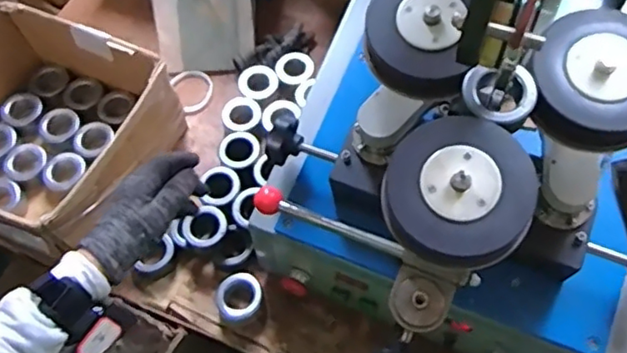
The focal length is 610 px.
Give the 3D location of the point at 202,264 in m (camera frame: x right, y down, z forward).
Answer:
(-0.172, 0.136, 0.948)

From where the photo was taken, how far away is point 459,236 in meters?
0.527

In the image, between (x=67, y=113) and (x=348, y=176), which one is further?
(x=67, y=113)

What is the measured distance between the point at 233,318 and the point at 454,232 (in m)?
0.447

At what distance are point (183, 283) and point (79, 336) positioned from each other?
0.409 m

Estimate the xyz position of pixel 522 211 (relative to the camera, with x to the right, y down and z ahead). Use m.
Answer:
(0.181, 0.030, 0.522)

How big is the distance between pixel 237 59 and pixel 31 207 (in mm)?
426

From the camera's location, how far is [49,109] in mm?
1038

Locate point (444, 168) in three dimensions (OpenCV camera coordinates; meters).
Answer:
(0.119, -0.007, 0.544)

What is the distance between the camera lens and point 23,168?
39.39 inches

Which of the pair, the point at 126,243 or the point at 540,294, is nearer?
the point at 126,243

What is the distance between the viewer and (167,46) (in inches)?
42.79

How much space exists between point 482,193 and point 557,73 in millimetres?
145

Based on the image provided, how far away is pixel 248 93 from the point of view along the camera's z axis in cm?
105.1

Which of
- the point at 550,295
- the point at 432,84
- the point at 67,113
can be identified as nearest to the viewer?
the point at 432,84

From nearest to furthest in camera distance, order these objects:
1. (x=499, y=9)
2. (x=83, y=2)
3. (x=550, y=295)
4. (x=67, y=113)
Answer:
(x=499, y=9) → (x=550, y=295) → (x=67, y=113) → (x=83, y=2)

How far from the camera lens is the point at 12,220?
0.810 m

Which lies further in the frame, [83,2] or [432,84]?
[83,2]

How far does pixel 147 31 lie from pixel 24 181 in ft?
1.208

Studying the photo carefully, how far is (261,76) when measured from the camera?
42.49 inches

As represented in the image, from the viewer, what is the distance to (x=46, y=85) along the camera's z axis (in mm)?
1065

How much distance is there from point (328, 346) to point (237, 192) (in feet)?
0.879

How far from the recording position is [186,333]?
91.0cm
